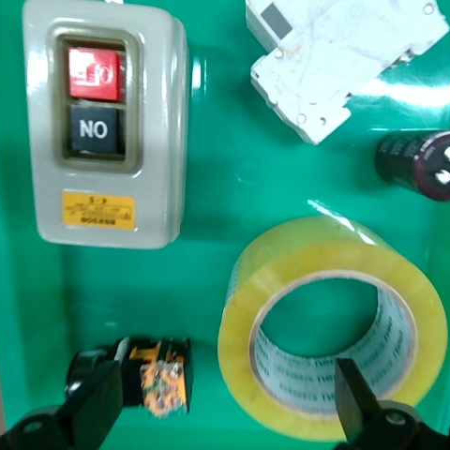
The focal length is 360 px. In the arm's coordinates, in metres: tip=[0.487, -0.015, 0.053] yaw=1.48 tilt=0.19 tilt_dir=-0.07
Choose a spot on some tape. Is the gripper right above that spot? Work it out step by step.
Tape: at (283, 389)
Going straight down, the gripper lands at: (230, 353)
Gap right in the picture ≈ 0.027 m
Gap up in the picture ≈ -0.033 m
Picture right, in the arm's axes = (cos(yaw), sin(yaw)) = (cos(1.48), sin(1.48)) = (0.091, 0.996)
Picture up, in the arm's axes = (-sin(yaw), cos(yaw)) = (-0.996, 0.091)
Move = gap right × picture right + gap up × picture up = 0.027 × (0.091, 0.996) + (-0.033) × (-0.996, 0.091) = (0.035, 0.024) m
New position = tip + move = (0.487, -0.015) + (0.035, 0.024) = (0.522, 0.009) m
Distance to move = √(0.035² + 0.024²) = 0.042 m
Lined up (within 0.02 m)? 0.042 ≥ 0.02, so no
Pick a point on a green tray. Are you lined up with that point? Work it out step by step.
Green tray: at (60, 300)
Going straight down, the gripper lands at: (230, 353)
Gap right in the picture ≈ -0.101 m
Gap up in the picture ≈ 0.009 m
Picture right, in the arm's axes = (cos(yaw), sin(yaw)) = (cos(1.48), sin(1.48)) = (0.091, 0.996)
Picture up, in the arm's axes = (-sin(yaw), cos(yaw)) = (-0.996, 0.091)
Move = gap right × picture right + gap up × picture up = -0.101 × (0.091, 0.996) + 0.009 × (-0.996, 0.091) = (-0.018, -0.100) m
New position = tip + move = (0.487, -0.015) + (-0.018, -0.100) = (0.469, -0.115) m
Distance to move = √((-0.018)² + (-0.100)²) = 0.102 m
Lined up (within 0.02 m)? 0.102 ≥ 0.02, so no
